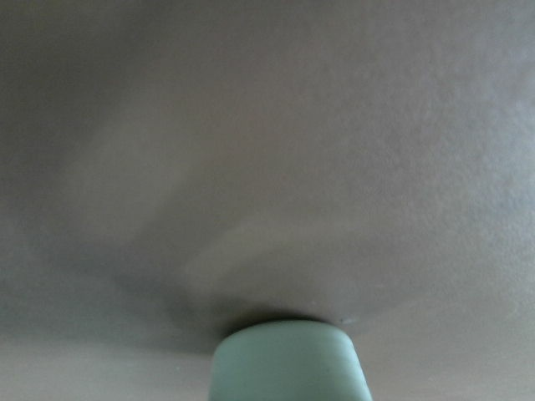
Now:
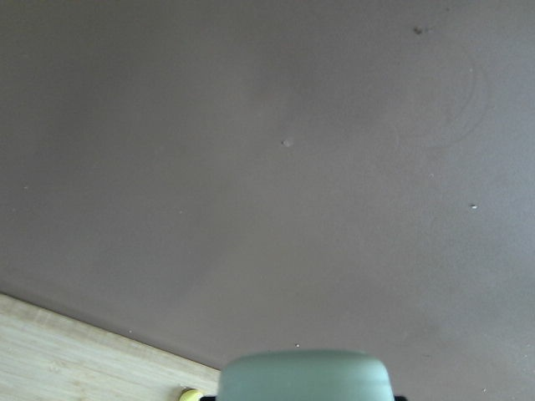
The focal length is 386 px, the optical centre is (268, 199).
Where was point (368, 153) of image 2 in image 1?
[464, 322]
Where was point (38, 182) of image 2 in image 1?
out of view
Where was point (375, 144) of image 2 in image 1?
[480, 316]
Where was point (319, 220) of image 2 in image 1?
[369, 362]
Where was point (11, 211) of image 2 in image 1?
out of view
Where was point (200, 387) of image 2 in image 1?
out of view
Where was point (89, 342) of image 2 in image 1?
out of view
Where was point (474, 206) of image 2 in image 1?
out of view
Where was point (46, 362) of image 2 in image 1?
out of view
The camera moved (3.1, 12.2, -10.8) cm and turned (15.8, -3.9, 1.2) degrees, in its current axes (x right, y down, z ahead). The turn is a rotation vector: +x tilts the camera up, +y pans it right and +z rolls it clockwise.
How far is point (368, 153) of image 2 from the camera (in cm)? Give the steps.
Same point in image 1: (464, 322)
Lens distortion: small
With the camera's turn undone = (464, 322) rotated by (-15.8, 3.9, -1.2) degrees = (534, 457)
Shift in y = 457 - 153 = 304 px
Pixels from centre = 457 - 199 = 258 px
Depth = (focal length × move down - pixels from centre × move ahead) / shift = (386 × 12.2 - 258 × (-10.8)) / 304 = (4709.2 - (-2786.4)) / 304 = 7495.6 / 304 = 24.7 cm
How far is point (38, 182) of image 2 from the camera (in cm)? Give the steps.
Same point in image 1: out of view, so can't triangulate
Depth by eye ≈ 25.0 cm
